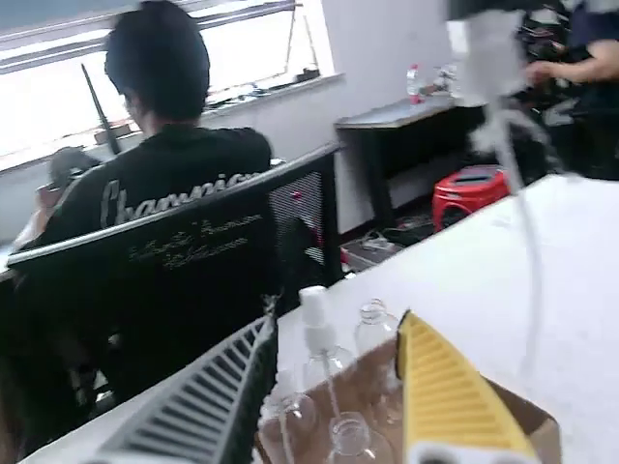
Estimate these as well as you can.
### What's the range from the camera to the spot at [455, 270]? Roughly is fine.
About 571 mm

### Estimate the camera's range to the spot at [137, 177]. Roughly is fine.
About 709 mm

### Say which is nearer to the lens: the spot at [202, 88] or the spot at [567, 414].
The spot at [567, 414]

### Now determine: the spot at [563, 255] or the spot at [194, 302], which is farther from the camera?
The spot at [194, 302]

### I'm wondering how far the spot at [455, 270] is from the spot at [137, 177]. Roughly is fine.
About 508 mm

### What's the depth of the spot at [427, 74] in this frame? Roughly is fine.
About 2712 mm

